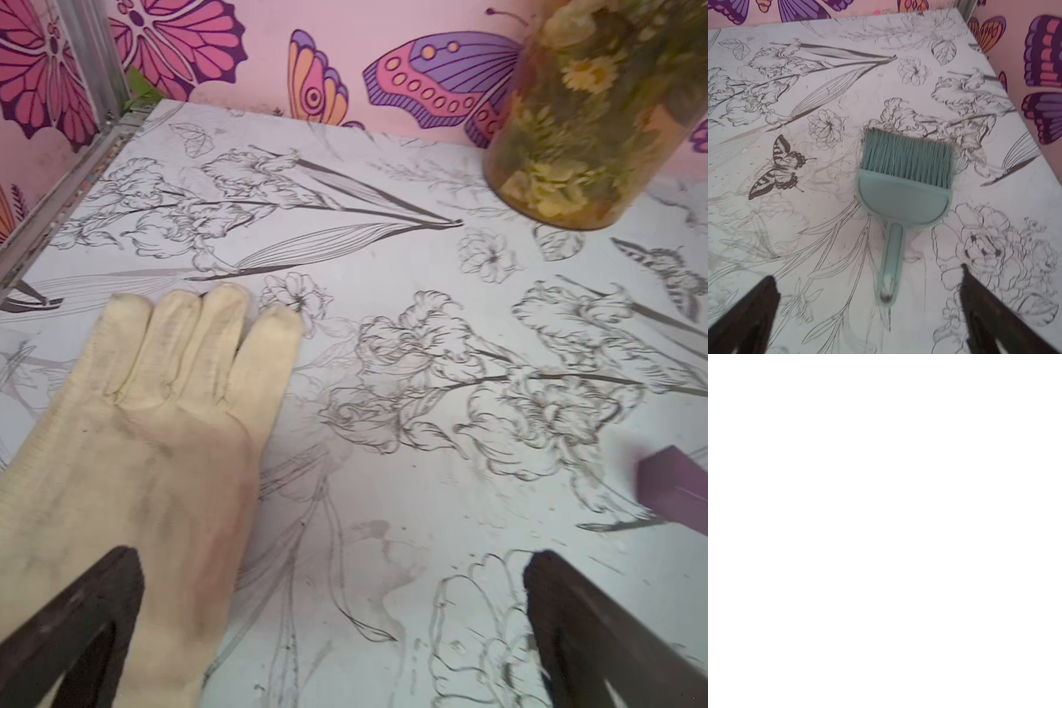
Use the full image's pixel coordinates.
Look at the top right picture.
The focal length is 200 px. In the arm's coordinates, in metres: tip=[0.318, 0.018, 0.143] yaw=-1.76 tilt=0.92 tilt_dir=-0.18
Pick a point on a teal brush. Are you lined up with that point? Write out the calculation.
Teal brush: at (905, 184)
Spot straight below the gripper: (870, 282)
Gap right in the image ≈ 0.042 m
Gap up in the image ≈ 0.103 m
Image right, in the arm's axes = (cos(yaw), sin(yaw)) = (cos(-1.76), sin(-1.76)) = (-0.188, -0.982)
Image up, in the arm's axes = (-sin(yaw), cos(yaw)) = (0.982, -0.188)
Move = gap right · image right + gap up · image up = 0.042 · (-0.188, -0.982) + 0.103 · (0.982, -0.188) = (0.093, -0.061) m
Goal = tip + move = (0.318, 0.018) + (0.093, -0.061) = (0.411, -0.043) m
Length of the move = √(0.093² + (-0.061)²) = 0.111 m
Lined up (within 0.02 m)? 0.111 ≥ 0.02, so no
